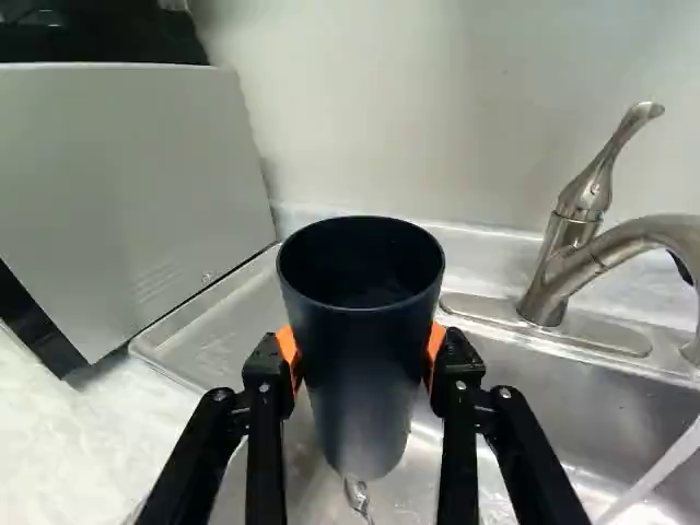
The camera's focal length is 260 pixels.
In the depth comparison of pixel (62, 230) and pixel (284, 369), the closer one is pixel (284, 369).
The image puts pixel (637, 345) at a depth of 12.5 inches.
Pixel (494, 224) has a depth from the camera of 16.8 inches.
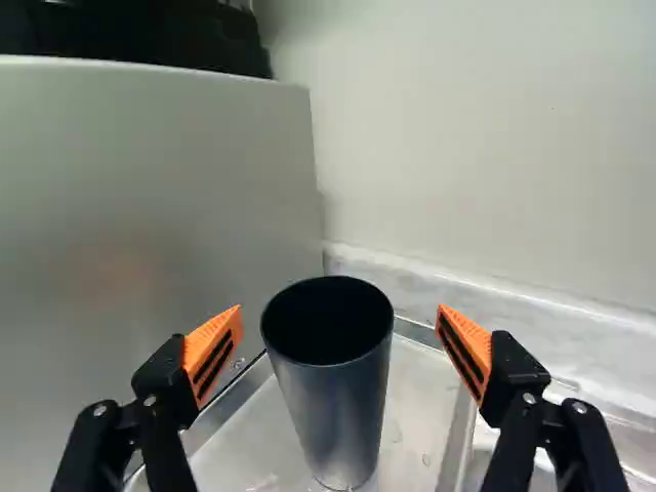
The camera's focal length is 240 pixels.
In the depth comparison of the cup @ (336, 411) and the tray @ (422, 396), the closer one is the cup.
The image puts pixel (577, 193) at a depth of 9.7 inches.
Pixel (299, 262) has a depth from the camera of 12.9 inches.
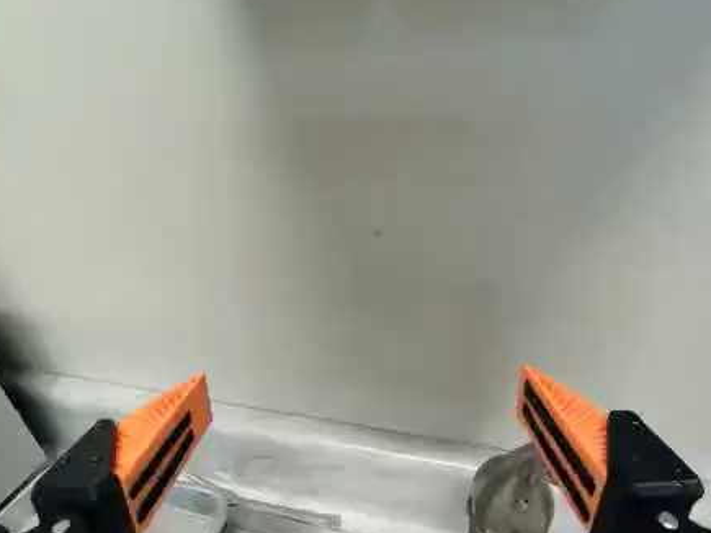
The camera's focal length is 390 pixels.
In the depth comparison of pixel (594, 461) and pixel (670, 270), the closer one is pixel (594, 461).
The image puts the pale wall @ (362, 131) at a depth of 10.3 inches.
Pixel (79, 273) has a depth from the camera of 15.2 inches.
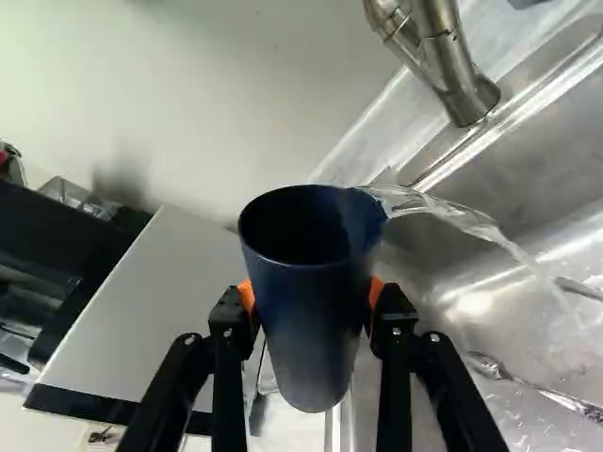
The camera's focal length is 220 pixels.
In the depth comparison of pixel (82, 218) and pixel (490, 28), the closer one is pixel (490, 28).
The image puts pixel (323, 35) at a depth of 12.7 inches.
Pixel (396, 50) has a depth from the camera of 9.5 inches.
